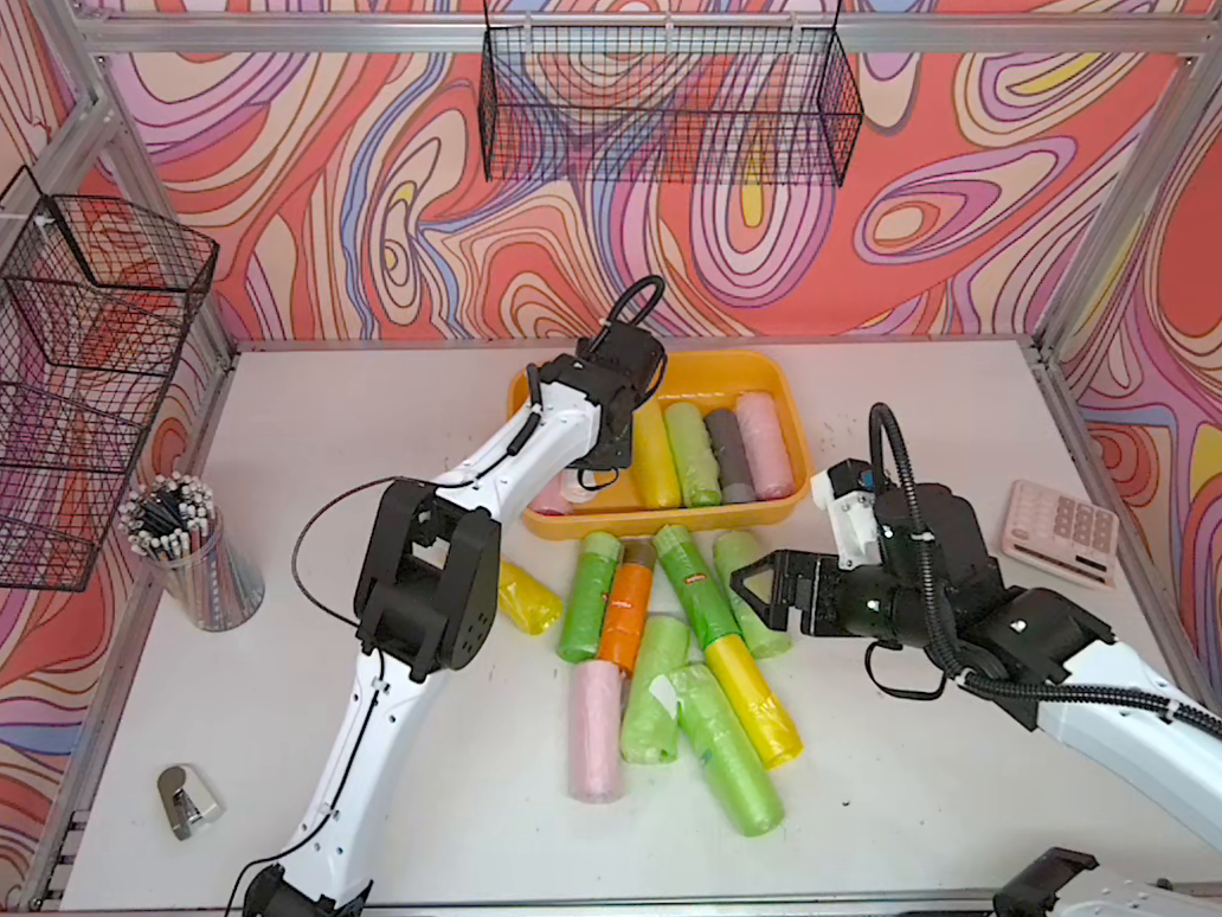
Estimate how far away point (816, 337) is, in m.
1.26
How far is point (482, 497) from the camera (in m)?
0.64
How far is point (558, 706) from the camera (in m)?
0.89
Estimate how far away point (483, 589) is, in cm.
62.7
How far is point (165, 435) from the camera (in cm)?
111.4
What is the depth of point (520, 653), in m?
0.93
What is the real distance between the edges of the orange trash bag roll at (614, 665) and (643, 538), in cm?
14.1
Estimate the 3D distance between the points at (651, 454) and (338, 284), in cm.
49.5
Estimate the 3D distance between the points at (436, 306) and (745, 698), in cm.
67.5
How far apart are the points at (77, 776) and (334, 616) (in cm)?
50.6
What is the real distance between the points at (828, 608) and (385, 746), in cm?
36.0
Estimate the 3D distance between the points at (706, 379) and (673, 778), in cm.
47.7
